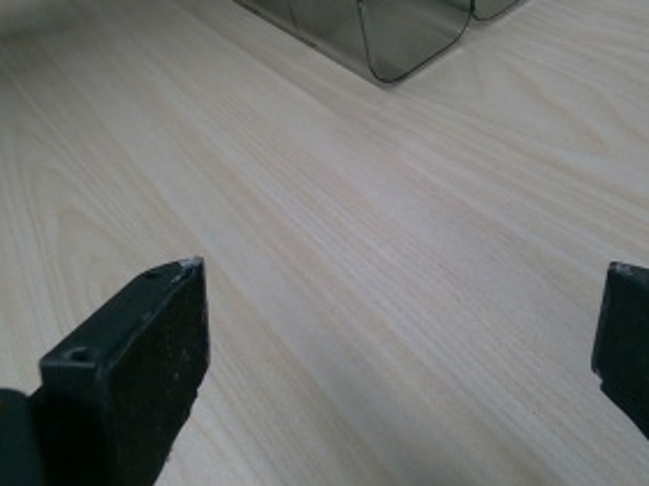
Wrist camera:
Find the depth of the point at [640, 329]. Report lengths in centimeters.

8.1

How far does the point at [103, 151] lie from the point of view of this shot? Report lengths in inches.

9.7

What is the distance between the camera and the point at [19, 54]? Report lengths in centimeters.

32.7

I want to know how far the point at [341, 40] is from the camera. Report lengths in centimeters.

22.6

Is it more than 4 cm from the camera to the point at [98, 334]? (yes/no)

Yes

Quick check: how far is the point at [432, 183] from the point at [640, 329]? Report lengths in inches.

4.5

